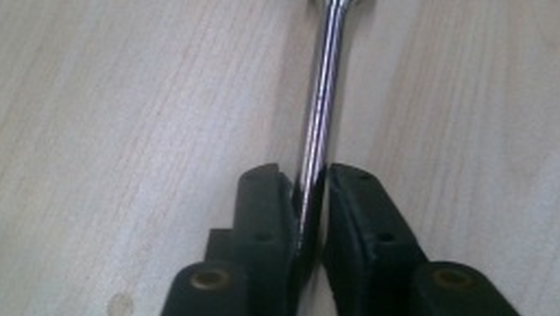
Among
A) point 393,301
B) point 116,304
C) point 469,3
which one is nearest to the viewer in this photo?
point 393,301

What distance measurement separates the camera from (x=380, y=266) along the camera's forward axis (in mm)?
71

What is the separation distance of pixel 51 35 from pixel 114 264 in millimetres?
61

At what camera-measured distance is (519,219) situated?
11.7cm

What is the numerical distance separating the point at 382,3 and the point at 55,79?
87 mm

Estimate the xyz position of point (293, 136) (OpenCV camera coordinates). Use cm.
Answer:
(0.3, -0.5, 11.7)

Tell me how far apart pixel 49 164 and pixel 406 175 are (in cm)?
8.7

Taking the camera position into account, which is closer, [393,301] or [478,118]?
[393,301]

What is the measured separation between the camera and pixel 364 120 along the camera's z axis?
12.0 cm

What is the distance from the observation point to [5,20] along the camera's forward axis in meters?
0.119

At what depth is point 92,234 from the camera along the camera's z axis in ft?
0.358

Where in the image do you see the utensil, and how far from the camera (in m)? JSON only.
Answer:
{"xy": [319, 99], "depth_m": 0.100}

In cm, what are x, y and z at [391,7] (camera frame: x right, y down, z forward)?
(2.9, -3.9, 12.7)

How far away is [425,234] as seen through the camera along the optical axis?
0.375ft

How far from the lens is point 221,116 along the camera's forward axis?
11.7 cm

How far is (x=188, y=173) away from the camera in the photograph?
0.373 feet

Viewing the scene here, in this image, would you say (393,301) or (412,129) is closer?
(393,301)

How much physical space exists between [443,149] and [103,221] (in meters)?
0.085
